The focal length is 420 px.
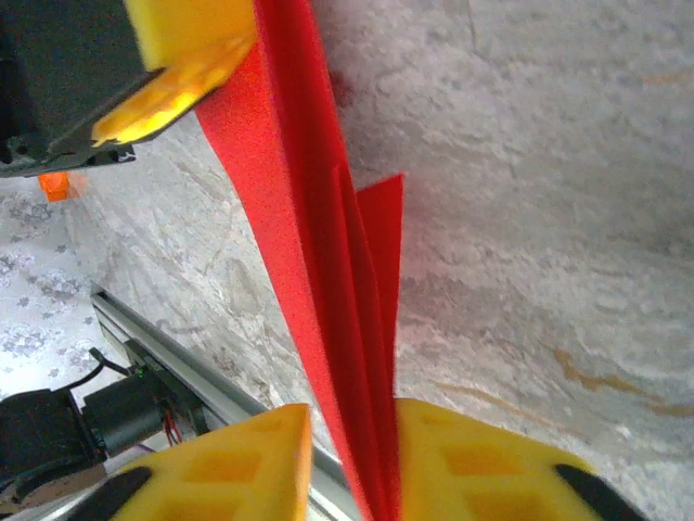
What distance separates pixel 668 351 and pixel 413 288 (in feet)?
0.189

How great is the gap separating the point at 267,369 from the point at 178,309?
0.119 metres

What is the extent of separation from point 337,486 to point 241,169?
0.485 feet

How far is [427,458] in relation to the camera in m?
0.066

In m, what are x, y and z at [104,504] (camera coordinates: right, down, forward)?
(-0.033, 0.032, 0.056)

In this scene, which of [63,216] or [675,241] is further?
[63,216]

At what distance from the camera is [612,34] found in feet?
0.213

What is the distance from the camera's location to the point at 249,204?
0.530 feet

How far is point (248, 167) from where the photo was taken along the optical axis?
0.153 m

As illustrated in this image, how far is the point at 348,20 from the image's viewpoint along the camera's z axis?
102mm

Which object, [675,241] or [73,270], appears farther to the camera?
[73,270]

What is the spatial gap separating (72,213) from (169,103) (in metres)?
0.477

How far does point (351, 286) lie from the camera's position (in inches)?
3.81

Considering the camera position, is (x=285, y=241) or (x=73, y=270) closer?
(x=285, y=241)

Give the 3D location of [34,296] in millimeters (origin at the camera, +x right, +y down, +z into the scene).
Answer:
(-444, 51, 592)

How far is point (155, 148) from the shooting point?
0.747ft

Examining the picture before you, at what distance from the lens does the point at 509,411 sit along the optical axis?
10.5cm

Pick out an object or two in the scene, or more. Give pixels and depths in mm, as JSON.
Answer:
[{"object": "paper", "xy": [326, 272], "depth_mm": 96}]
